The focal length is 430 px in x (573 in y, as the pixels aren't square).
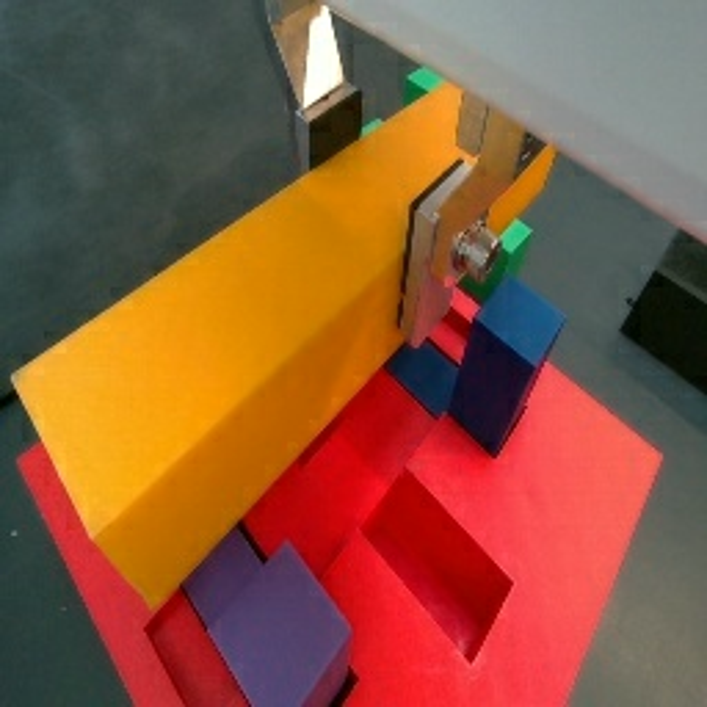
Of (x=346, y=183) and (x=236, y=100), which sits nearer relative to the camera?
(x=346, y=183)

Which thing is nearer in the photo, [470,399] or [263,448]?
[263,448]

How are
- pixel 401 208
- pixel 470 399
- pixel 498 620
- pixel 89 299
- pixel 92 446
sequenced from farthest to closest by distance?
pixel 89 299 > pixel 470 399 > pixel 498 620 > pixel 401 208 > pixel 92 446

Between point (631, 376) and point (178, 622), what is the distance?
0.32 m

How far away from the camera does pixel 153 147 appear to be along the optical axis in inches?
12.97

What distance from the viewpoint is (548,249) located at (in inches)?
14.98

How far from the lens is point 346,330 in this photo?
111 mm

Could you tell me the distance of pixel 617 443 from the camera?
8.77 inches

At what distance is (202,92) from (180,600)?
0.964 feet

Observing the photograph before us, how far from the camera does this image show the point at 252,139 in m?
0.37

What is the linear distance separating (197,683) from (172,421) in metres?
0.13

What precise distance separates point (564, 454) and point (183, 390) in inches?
7.76

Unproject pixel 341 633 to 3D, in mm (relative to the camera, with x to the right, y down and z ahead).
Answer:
(-1, 59, 123)

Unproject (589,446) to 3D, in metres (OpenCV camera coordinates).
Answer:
(0.126, 0.035, 0.221)

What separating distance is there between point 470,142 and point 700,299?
27.9 cm

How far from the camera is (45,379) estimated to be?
9.0 centimetres

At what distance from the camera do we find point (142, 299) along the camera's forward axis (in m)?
0.10

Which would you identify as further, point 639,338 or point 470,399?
point 639,338

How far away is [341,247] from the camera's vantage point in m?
0.12

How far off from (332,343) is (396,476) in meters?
0.13

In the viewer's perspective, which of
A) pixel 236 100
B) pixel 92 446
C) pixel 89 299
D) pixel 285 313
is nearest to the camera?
pixel 92 446

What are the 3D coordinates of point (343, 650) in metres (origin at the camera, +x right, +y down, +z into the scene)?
(0.000, 0.065, 0.126)

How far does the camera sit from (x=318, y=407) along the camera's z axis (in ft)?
0.39
